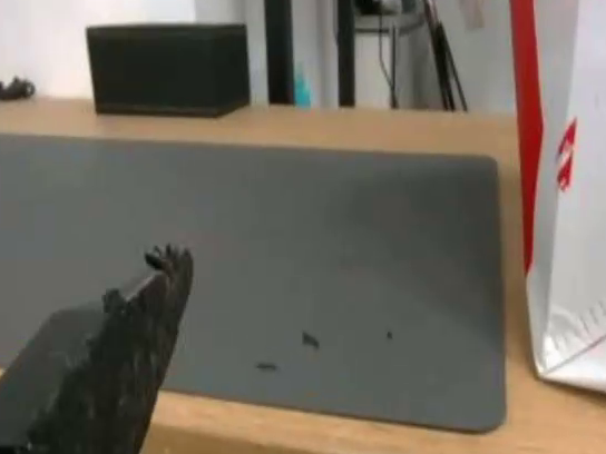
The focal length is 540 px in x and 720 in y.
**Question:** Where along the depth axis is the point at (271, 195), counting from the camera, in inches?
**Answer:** 20.3 inches

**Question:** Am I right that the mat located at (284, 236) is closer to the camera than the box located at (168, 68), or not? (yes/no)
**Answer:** yes

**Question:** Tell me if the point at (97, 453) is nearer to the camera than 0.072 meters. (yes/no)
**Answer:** no

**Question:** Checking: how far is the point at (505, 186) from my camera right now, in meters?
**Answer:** 0.511 meters

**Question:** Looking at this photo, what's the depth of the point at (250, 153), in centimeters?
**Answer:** 65.0 centimeters

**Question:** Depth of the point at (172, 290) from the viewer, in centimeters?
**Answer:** 12.2 centimeters

